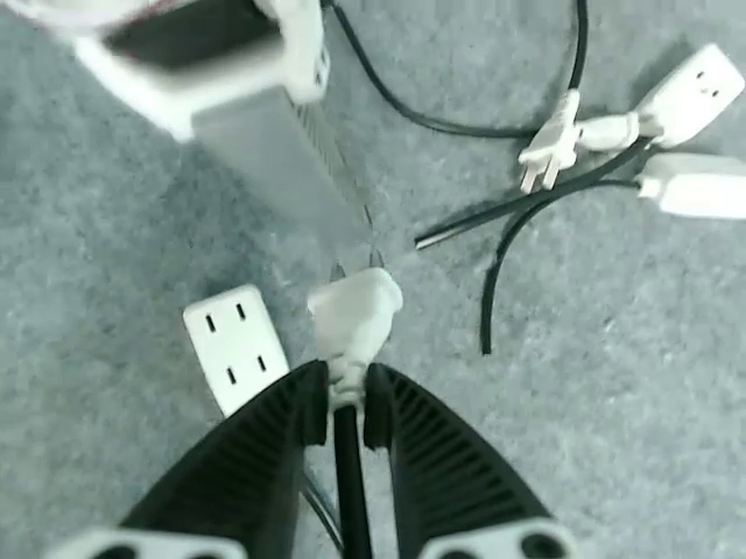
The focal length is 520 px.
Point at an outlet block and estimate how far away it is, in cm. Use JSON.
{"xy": [232, 342], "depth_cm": 20.0}
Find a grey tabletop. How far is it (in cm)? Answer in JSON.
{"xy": [106, 232], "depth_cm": 21.4}
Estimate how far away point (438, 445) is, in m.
0.10
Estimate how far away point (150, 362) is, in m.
0.21
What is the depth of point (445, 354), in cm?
23.2
